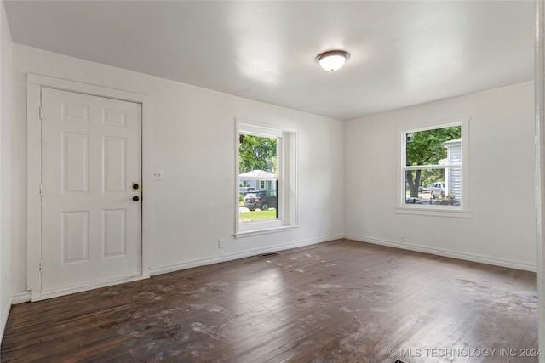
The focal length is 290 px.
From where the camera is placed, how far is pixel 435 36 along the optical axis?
2711 millimetres

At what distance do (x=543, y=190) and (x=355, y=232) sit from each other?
225 inches

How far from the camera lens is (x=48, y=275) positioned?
297 cm

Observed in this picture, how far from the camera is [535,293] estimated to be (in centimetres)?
308

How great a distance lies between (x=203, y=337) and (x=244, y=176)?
2.85 meters

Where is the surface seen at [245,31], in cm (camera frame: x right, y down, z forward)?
(-24, -138, 263)

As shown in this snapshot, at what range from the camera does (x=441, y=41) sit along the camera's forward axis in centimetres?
280

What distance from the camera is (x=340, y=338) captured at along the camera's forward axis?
7.20ft

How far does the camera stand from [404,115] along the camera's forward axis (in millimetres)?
5160

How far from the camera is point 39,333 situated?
2.28m

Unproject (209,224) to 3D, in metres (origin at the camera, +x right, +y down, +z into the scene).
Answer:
(-0.92, 0.63, 4.16)

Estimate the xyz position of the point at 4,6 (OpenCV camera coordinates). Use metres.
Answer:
(-2.11, -1.39, 2.28)

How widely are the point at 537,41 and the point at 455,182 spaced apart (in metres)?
4.78

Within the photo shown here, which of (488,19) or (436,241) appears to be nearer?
(488,19)

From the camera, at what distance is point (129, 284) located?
10.9 feet

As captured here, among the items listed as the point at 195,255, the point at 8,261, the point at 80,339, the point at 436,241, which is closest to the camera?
the point at 80,339

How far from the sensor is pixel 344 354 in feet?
6.56

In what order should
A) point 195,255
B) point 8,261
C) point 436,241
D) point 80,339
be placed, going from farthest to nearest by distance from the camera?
point 436,241, point 195,255, point 8,261, point 80,339

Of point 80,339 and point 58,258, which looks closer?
point 80,339

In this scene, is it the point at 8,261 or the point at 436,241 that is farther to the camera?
the point at 436,241

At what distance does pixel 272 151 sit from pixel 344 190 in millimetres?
1941

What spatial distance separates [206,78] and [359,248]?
3784mm

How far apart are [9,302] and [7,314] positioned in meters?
0.23
